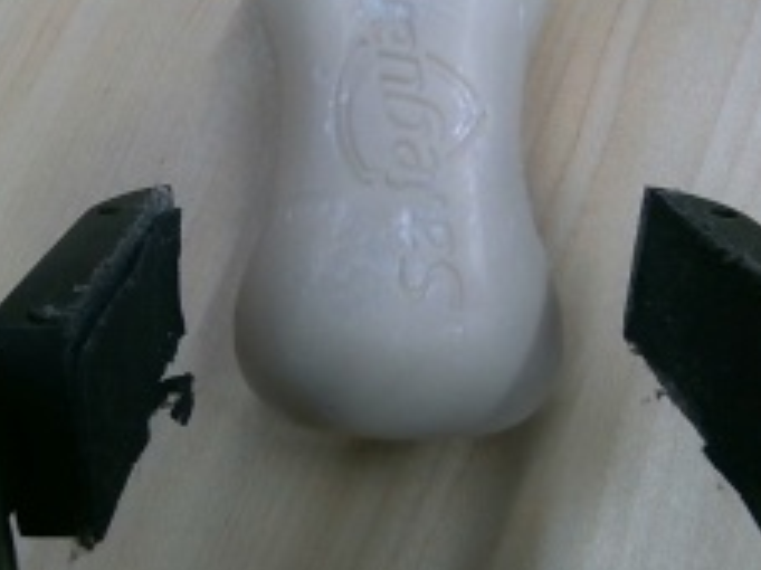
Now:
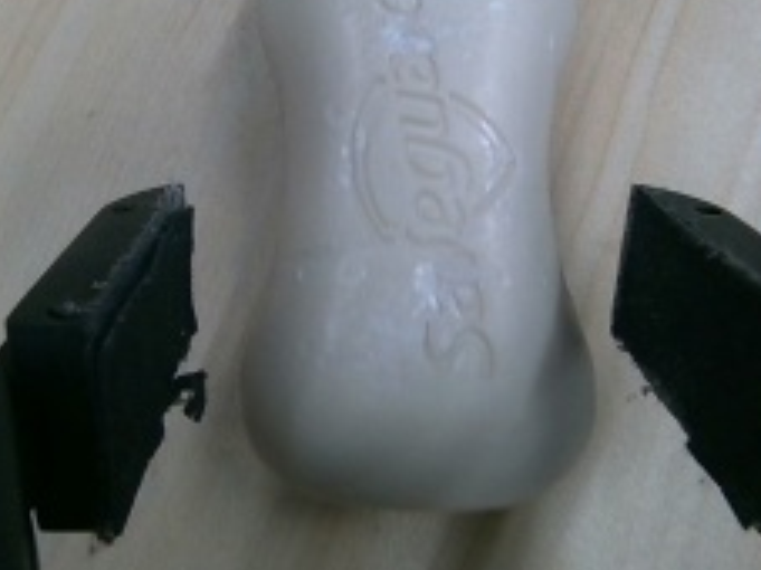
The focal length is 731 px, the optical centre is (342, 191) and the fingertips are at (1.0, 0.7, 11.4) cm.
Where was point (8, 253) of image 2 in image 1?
[29, 216]
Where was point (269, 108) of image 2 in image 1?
[270, 84]
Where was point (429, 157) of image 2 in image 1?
[406, 110]
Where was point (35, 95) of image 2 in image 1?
[56, 73]
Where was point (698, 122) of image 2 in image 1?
[671, 93]
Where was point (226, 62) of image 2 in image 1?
[230, 41]
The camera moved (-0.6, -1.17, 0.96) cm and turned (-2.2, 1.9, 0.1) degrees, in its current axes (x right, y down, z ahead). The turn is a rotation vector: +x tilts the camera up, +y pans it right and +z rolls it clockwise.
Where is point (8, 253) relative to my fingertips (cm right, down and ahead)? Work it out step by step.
In image 1: (29, 216)
Lens distortion: small
Without the rotation = (29, 216) rotated by (2.2, -1.9, -0.1) degrees = (0, 189)
Disparity in y = 189 - 253 = -64 px
Pixels from centre = 189 - 191 = -2 px
Depth = (focal length · move down - pixels from centre · move ahead) / disparity = (731 · (-1.17) - (-2) · 0.96) / (-64) = (-855.27 - (-1.92)) / (-64) = -853.35 / (-64) = 13.3 cm
Right of the camera = (x - centre x) · depth / focal length = (8 - 342) · 13.3 / 731 = -6.1 cm
Down from the camera = (y - centre y) · depth / focal length = (253 - 191) · 13.3 / 731 = 1.1 cm
From the fingertips = (right, down, depth) - fingertips = (-6.1, 1.1, 13.3) - (1.0, 0.7, 11.4) = (-7.1, 0.4, 1.9) cm
Between the fingers? no
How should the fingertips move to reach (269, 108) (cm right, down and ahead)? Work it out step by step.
In image 1: (270, 84)
Lens distortion: small
Without the rotation = (270, 84) rotated by (2.2, -1.9, -0.1) degrees = (245, 55)
Disparity in y = 55 - 108 = -53 px
Pixels from centre = 55 - 191 = -136 px
Depth = (focal length · move down - pixels from centre · move ahead) / disparity = (731 · (-1.17) - (-136) · 0.96) / (-53) = (-855.27 - (-130.56)) / (-53) = -724.71 / (-53) = 13.7 cm
Right of the camera = (x - centre x) · depth / focal length = (269 - 342) · 13.7 / 731 = -1.4 cm
Down from the camera = (y - centre y) · depth / focal length = (108 - 191) · 13.7 / 731 = -1.6 cm
From the fingertips = (right, down, depth) - fingertips = (-1.4, -1.6, 13.7) - (1.0, 0.7, 11.4) = (-2.4, -2.3, 2.3) cm
Between the fingers? no
